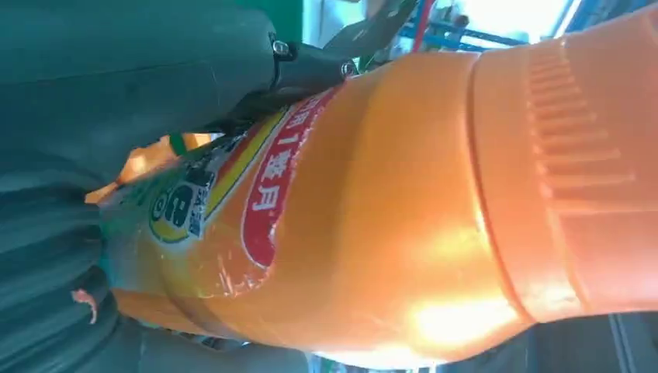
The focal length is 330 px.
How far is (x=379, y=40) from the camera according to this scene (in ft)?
2.522

